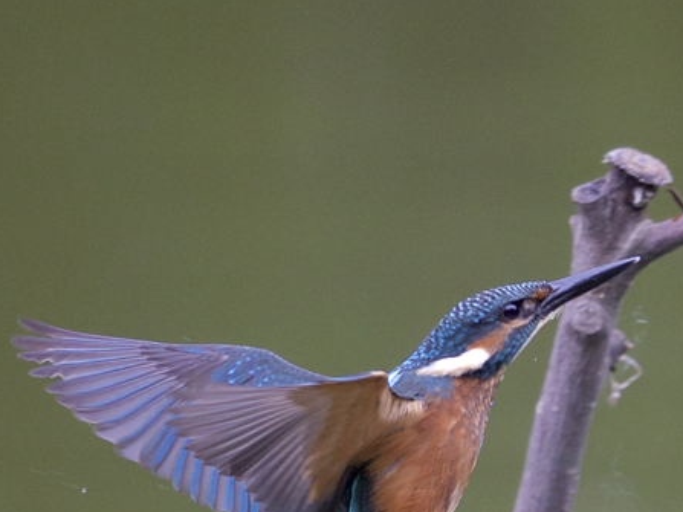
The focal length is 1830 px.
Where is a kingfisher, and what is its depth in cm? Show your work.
Location: (313, 440)
Endpoints: (32, 375), (479, 450)
Size in the image = √((479 − 32)² + (450 − 375)²) = 453 px
Actual size ≈ 8.3 cm
Depth = focal length × actual size ÷ size in the image = 1830 × 8.3 ÷ 453 = 33.5 cm
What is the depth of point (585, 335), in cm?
36.2
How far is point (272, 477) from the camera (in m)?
0.33
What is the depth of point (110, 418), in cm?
34.5
